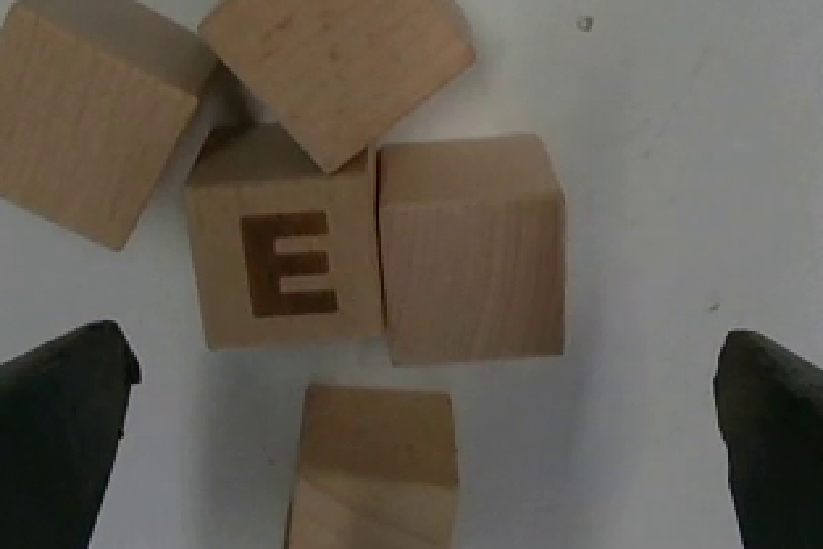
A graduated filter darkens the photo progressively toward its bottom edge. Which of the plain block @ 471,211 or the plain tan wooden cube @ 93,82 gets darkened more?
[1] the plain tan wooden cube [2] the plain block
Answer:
2
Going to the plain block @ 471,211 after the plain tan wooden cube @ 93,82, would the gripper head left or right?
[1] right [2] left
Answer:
1
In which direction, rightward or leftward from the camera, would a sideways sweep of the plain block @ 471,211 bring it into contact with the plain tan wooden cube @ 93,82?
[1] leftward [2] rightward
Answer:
1
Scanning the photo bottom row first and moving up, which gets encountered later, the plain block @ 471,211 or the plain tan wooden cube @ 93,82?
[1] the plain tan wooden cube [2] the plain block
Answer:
1
